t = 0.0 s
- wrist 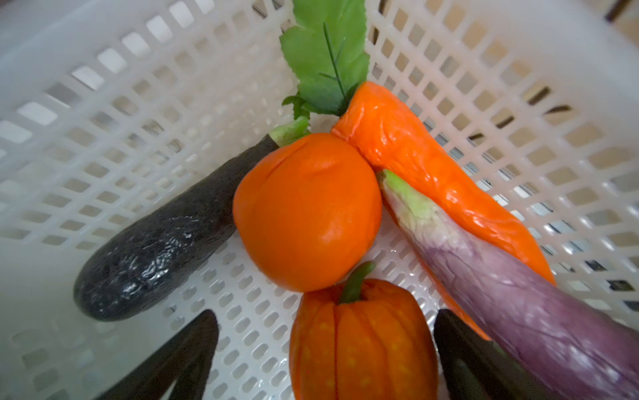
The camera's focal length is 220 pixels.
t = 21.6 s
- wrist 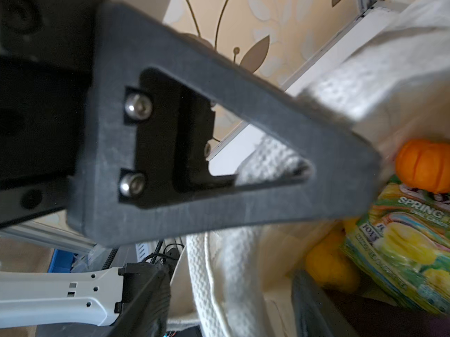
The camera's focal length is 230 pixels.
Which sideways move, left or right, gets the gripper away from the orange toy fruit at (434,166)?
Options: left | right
left

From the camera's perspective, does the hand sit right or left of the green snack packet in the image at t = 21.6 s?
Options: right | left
left

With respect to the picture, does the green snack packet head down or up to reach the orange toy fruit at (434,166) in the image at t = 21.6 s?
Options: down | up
up

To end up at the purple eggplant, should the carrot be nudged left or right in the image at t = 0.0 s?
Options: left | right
right

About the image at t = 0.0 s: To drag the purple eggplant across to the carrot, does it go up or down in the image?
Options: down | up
up

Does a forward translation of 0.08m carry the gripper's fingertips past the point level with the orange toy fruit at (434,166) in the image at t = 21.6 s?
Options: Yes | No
No

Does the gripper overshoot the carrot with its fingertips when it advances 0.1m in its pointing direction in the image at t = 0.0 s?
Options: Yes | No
Yes

